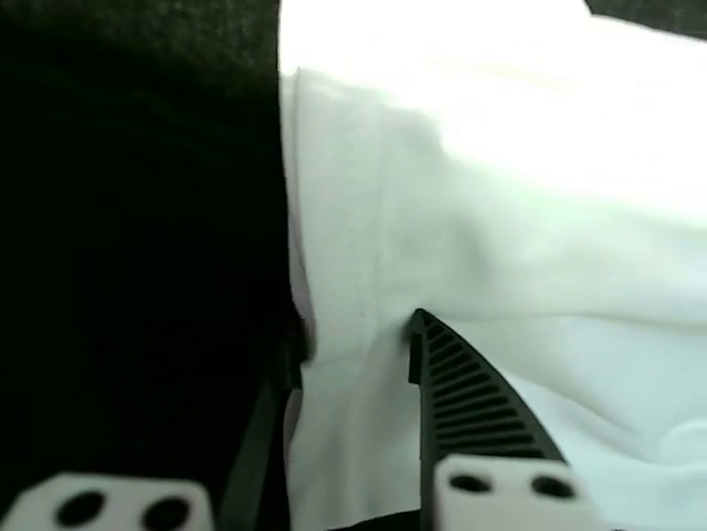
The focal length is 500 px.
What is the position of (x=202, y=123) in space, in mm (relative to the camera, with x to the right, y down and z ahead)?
(-30, -29, 109)

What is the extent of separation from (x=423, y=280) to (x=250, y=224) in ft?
0.151

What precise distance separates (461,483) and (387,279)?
2.25 inches

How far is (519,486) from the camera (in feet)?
0.241

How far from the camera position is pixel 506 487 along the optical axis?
0.242 feet

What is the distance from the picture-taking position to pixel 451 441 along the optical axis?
0.086 meters

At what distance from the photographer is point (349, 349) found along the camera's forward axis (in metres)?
0.131

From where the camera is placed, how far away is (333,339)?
0.128 metres

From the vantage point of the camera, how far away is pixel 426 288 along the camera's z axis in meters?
0.130

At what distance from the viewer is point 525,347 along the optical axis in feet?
0.467

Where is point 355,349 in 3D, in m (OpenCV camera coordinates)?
(0.004, 0.024, 0.131)

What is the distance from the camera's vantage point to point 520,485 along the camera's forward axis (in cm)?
7.4

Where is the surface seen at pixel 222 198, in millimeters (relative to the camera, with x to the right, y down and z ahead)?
(-27, -14, 115)

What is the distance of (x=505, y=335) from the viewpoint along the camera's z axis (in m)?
0.142

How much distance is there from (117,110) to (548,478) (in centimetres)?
10.5
